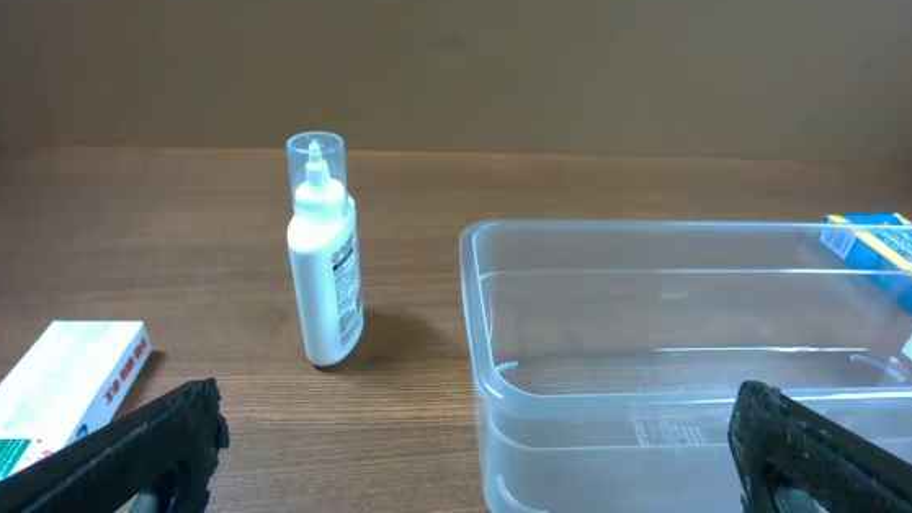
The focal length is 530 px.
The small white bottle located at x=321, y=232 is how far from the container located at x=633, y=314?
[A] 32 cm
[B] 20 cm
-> B
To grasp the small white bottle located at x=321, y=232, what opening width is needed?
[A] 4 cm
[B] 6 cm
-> A
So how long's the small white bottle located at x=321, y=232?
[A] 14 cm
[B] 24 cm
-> A
